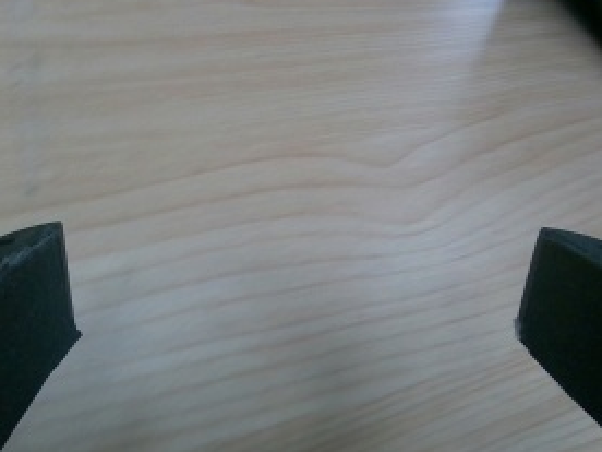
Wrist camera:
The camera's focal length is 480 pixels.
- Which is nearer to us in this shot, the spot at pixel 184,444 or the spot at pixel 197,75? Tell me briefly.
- The spot at pixel 184,444, I think.
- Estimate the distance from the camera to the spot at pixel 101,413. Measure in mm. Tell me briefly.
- Somewhere near 113 millimeters.
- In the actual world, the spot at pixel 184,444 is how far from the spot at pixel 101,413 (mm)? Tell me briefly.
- ~22 millimeters
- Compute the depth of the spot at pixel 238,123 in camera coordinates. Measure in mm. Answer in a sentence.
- The spot at pixel 238,123 sits about 175 millimeters away.
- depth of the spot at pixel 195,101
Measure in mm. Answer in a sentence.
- The spot at pixel 195,101 sits about 178 millimeters away.
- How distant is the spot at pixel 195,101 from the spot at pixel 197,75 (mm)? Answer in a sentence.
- I get 16 millimeters.
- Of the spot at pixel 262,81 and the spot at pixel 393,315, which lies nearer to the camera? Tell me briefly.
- The spot at pixel 393,315.
